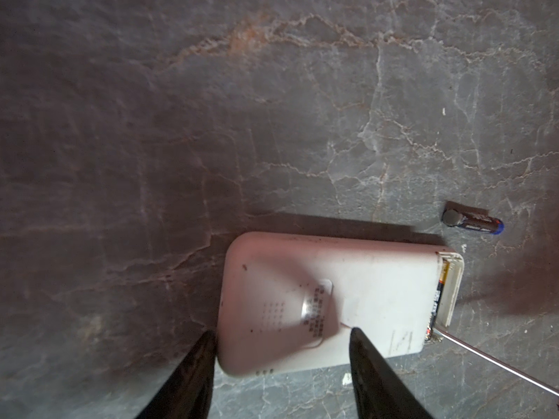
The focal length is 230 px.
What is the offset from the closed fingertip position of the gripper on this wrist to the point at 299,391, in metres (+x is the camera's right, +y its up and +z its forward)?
(0.010, -0.037, 0.026)

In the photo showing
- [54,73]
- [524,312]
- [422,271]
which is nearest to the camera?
[54,73]

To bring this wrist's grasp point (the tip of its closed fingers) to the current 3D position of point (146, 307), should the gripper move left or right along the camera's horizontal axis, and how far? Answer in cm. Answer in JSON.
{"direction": "left", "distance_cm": 5.2}

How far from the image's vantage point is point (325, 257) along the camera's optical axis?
95mm

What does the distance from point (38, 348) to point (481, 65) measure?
237 mm

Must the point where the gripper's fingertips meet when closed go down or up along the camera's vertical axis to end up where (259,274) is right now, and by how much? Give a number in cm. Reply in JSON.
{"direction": "up", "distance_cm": 2.8}

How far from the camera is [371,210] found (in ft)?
0.394

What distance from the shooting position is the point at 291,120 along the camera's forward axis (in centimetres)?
10.0

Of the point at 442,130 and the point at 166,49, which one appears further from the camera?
the point at 442,130

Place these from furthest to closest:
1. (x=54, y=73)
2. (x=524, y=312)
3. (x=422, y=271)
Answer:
(x=524, y=312) > (x=422, y=271) > (x=54, y=73)

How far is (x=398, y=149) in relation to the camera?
4.75 inches

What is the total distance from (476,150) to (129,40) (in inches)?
7.06

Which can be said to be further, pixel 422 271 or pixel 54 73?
pixel 422 271

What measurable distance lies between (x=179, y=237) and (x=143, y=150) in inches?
1.26

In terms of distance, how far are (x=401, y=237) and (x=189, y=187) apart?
11.1 centimetres

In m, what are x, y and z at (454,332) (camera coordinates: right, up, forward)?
(0.117, -0.077, 0.156)

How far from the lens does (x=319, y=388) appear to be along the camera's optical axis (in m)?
0.125

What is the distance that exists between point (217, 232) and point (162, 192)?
2.5cm

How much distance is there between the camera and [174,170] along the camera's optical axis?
0.088 metres

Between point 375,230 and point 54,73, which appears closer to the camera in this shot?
point 54,73

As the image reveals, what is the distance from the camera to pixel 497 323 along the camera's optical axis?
172 mm

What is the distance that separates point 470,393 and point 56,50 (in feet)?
0.949

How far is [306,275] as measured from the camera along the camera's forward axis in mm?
92

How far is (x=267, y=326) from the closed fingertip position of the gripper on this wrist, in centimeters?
1.1

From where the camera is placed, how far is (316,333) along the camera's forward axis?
0.097 metres

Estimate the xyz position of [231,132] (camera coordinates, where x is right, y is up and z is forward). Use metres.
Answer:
(-0.019, 0.028, 0.093)

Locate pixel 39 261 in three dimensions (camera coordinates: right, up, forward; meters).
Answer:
(-0.079, -0.016, 0.079)
